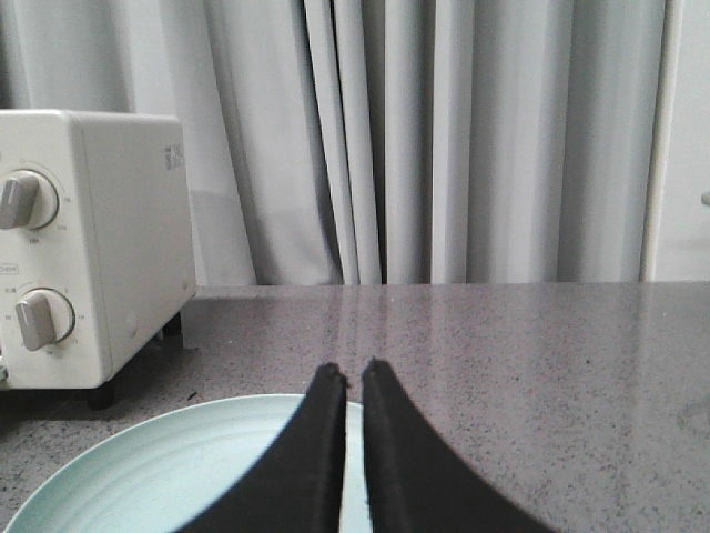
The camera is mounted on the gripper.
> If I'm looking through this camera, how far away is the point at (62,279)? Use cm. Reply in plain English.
Measured from the camera, the point at (62,279) is 34.0 cm away.
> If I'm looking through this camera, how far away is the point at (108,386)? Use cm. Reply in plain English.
Measured from the camera, the point at (108,386) is 38.4 cm away.
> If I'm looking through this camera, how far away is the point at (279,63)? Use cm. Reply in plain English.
Measured from the camera, the point at (279,63) is 67.6 cm away.
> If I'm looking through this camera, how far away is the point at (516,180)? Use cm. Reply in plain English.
Measured from the camera, the point at (516,180) is 68.9 cm away.
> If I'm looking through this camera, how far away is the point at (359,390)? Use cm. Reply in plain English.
Measured from the camera, the point at (359,390) is 10.2 cm away.
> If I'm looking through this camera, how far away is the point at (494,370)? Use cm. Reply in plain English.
Measured from the camera, the point at (494,370) is 43.7 cm away.
